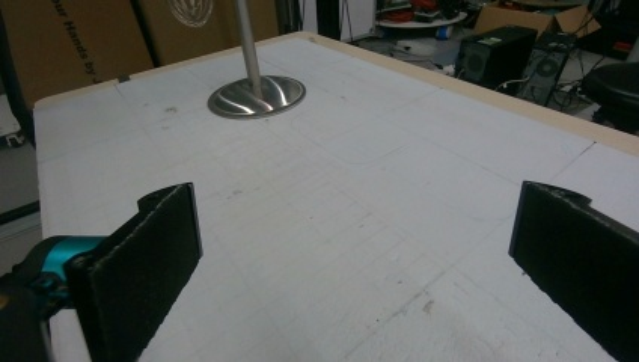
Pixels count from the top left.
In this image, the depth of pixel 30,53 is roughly 1.73 m.
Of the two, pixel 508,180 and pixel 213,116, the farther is pixel 213,116.
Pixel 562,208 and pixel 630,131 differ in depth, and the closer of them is pixel 562,208.
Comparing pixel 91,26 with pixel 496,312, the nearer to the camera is pixel 496,312.
